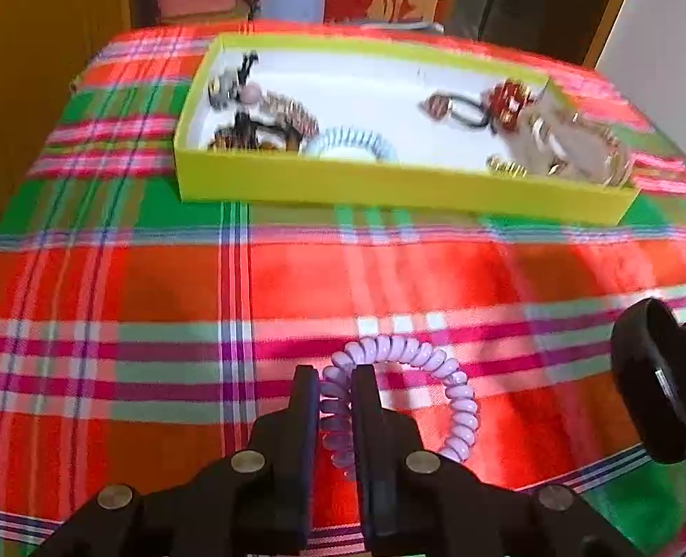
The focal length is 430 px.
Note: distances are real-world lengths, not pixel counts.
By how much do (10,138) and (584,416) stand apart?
885 mm

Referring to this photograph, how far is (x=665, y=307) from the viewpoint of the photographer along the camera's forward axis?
14.1cm

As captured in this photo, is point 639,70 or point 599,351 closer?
point 599,351

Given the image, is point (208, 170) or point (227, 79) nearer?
point (208, 170)

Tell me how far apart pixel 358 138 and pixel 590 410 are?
20.2cm

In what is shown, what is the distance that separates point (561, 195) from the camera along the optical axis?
0.23 metres

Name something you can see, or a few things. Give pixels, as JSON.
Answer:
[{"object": "purple coil tie", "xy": [412, 391]}]

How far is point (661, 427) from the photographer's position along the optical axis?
0.354 feet

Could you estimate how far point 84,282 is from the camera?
172 millimetres

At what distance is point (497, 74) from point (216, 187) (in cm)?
25.4

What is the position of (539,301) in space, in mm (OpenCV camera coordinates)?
(100, 12, 205)

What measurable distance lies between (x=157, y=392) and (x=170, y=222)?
8.9cm

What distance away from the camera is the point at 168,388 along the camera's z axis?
0.500 ft

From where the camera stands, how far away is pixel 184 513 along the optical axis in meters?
0.06

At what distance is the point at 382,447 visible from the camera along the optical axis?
87 mm

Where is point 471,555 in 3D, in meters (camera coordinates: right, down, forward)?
(0.020, 0.044, 0.056)

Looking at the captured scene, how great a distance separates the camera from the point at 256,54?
0.27 metres

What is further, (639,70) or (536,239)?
(639,70)
